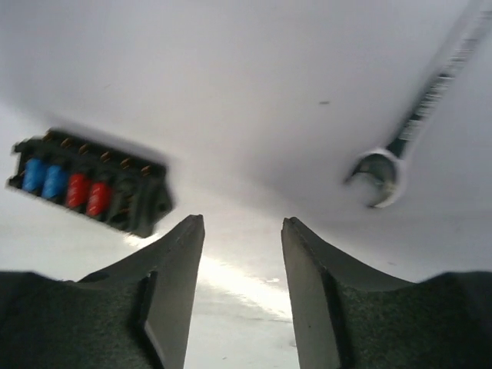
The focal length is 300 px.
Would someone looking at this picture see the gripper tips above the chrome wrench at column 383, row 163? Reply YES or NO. NO.
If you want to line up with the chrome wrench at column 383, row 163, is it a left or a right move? For the chrome wrench at column 383, row 163, it's right.
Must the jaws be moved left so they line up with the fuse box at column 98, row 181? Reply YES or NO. YES.
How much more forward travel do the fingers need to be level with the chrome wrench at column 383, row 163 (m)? About 0.038 m along the axis.
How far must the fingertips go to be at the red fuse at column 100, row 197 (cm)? I'd put it at 9.1 cm.
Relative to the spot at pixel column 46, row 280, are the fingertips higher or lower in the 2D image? The fingertips are higher in the 2D image.
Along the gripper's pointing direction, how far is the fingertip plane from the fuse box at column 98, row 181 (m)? The fuse box at column 98, row 181: 0.040 m.
